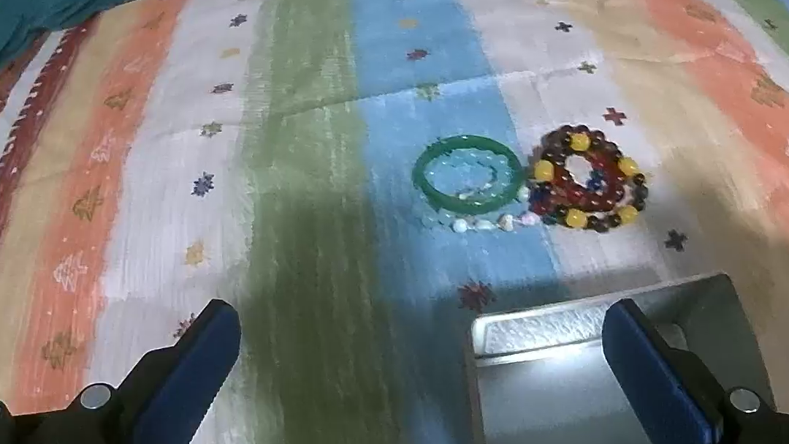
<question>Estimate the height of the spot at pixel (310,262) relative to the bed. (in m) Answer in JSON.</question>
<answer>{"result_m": 0.000}</answer>
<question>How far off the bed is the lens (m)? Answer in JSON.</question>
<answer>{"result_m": 0.250}</answer>
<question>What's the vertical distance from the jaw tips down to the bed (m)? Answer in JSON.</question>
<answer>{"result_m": 0.124}</answer>
